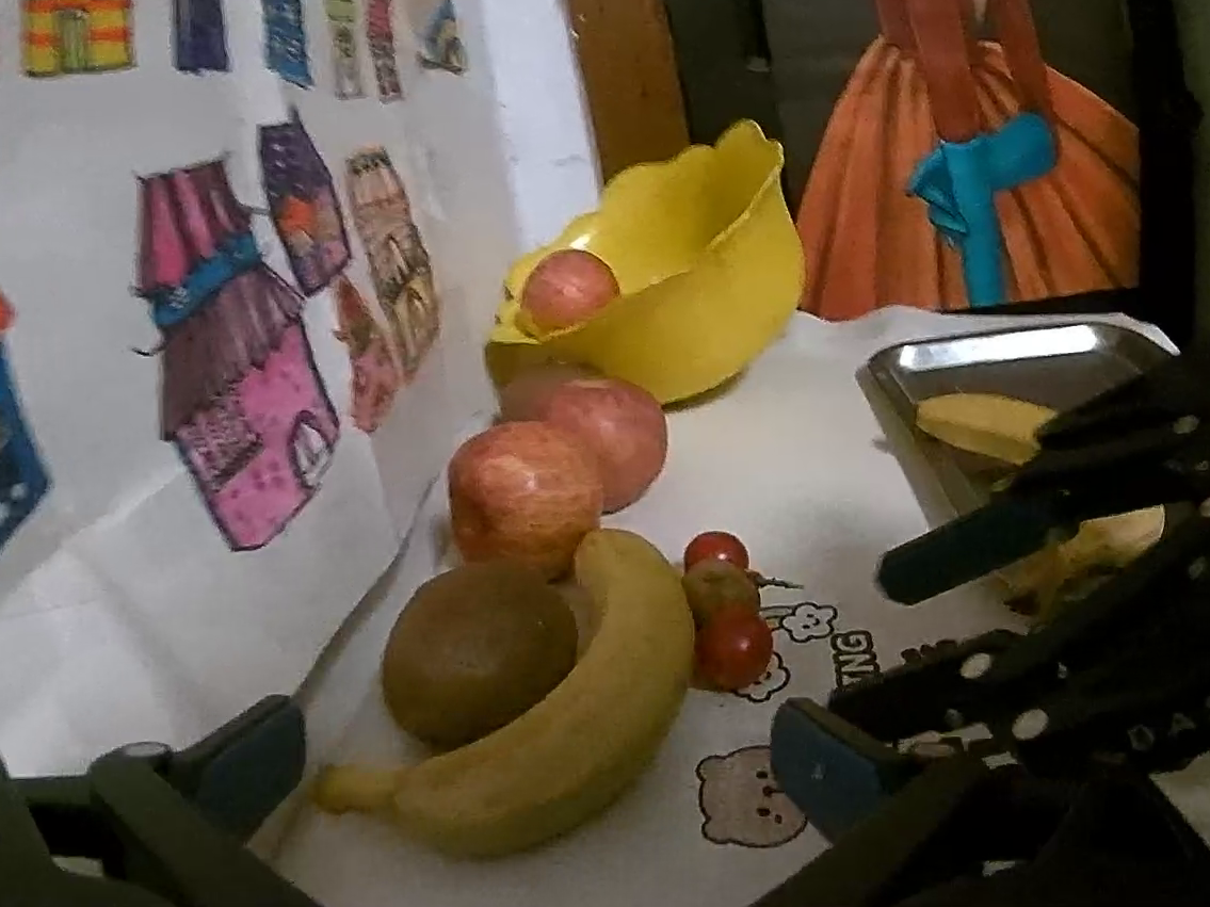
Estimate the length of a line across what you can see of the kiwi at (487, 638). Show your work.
Real size ≈ 6.2 cm
Endpoints: (387, 706), (557, 592)
Apparent size = √((557 − 387)² + (706 − 592)²) = 205 px
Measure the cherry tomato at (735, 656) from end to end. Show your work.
Real size ≈ 2.7 cm
Endpoints: (735, 605), (735, 691)
Apparent size = 691 − 605 = 86 px
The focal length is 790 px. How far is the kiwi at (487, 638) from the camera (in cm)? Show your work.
Depth = focal length × real size ÷ apparent size = 790 × 6.2 ÷ 205 = 23.9 cm
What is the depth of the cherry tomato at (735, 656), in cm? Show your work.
Depth = focal length × real size ÷ apparent size = 790 × 2.7 ÷ 86 = 24.8 cm
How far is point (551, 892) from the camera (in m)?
0.184
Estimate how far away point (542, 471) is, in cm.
29.4
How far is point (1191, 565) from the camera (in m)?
0.112
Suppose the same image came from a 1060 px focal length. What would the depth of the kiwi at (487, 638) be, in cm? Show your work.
Depth = focal length × real size ÷ apparent size = 1060 × 6.2 ÷ 205 = 32.1 cm
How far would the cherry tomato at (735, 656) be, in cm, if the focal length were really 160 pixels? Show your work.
Depth = focal length × real size ÷ apparent size = 160 × 2.7 ÷ 86 = 5.0 cm
